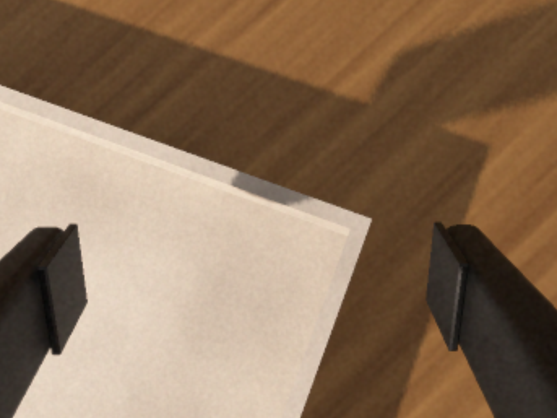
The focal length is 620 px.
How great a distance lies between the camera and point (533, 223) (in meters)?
0.151

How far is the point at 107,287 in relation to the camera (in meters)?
0.157

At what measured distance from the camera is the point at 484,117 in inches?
6.14

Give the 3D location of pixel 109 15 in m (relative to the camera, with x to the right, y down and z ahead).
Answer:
(-0.046, -0.053, 0.169)

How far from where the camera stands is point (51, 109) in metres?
0.143

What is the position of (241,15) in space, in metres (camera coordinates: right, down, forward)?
(-0.010, -0.052, 0.166)

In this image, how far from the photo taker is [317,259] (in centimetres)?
15.2

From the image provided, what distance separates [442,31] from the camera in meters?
0.160

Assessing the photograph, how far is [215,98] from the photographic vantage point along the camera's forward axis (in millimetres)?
163

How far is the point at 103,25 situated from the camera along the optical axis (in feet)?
0.554
